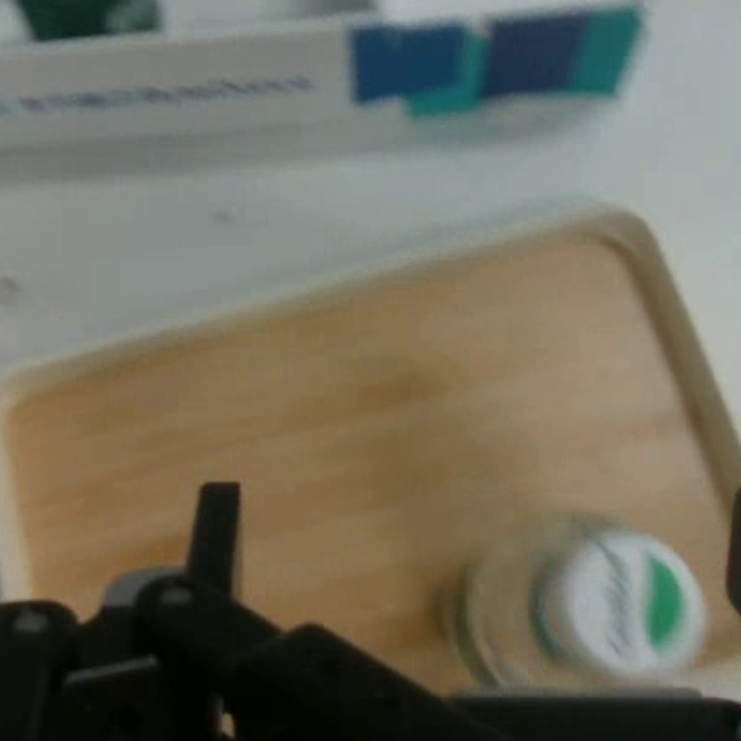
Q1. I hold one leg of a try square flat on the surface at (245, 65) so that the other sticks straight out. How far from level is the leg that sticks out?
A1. 2°

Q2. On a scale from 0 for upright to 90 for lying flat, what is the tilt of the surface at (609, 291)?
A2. 90°

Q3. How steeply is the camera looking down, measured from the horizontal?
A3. 77°

